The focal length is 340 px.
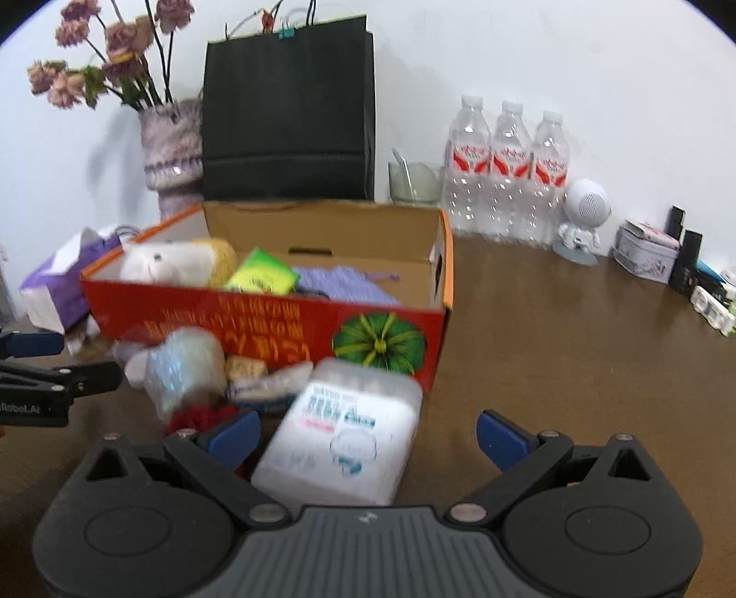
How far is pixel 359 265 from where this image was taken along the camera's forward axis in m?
0.40

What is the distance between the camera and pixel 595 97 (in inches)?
14.02

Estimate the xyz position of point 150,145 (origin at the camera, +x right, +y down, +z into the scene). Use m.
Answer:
(-0.348, -0.298, 0.402)

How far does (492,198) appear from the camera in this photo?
458 millimetres

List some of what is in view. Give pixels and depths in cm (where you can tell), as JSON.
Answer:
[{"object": "purple pouch", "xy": [340, 287], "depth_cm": 32.2}, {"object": "green packet", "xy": [261, 275], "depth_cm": 27.9}, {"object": "glass", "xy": [414, 183]}, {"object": "red cardboard box", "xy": [275, 326], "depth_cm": 21.3}, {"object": "white plastic tub", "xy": [345, 436], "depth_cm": 14.8}]

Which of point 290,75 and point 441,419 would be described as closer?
point 441,419

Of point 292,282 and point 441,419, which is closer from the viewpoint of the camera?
point 441,419

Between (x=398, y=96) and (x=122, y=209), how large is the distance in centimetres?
65.2

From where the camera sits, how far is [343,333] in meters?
0.21

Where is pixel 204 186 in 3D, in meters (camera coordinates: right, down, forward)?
(-0.249, -0.221, 0.443)

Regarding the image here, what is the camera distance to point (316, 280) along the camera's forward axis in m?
0.33

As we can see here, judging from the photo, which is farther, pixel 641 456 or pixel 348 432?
pixel 348 432

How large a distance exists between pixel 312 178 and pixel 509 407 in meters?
0.37

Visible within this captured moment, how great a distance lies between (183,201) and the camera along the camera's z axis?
0.48 metres

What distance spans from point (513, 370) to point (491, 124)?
384mm

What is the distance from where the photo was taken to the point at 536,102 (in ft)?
1.29

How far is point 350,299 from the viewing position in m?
0.30

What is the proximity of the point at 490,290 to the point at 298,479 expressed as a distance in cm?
30.0
